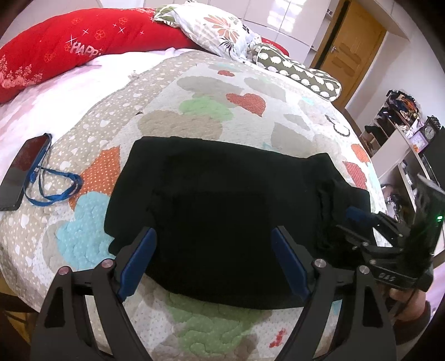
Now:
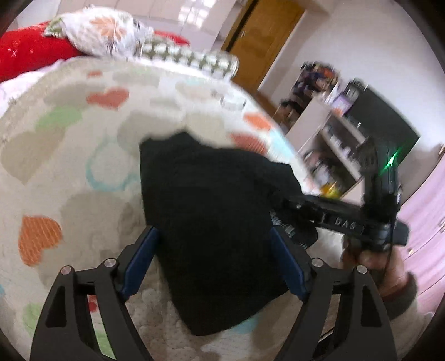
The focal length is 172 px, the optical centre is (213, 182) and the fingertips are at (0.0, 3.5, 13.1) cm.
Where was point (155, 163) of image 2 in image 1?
[306, 175]
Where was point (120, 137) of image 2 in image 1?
[274, 144]
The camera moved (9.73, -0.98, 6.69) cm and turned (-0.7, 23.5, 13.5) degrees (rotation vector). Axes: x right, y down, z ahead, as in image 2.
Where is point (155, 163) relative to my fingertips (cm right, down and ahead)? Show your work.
Match in image 1: (306, 175)
Lens distortion: too large to triangulate
Estimated depth ≈ 17.8 cm
Right of the camera ≈ -6.4 cm
Down from the camera ≈ -2.1 cm
From the fingertips = (right, down, depth) - fingertips = (-6.4, -2.1, 17.8) - (0.0, 3.5, 13.1) = (-6.4, -5.6, 4.7) cm
Between the fingers? no
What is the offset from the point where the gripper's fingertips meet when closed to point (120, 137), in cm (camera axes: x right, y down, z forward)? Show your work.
Match in image 1: (274, 144)
Lens distortion: too large to triangulate
Estimated depth ≈ 20.4 cm
Right of the camera ≈ -12.8 cm
Down from the camera ≈ -6.1 cm
From the fingertips = (right, down, depth) - fingertips = (-12.8, -6.1, 20.4) - (0.0, 3.5, 13.1) = (-12.8, -9.6, 7.3) cm
Between the fingers? no
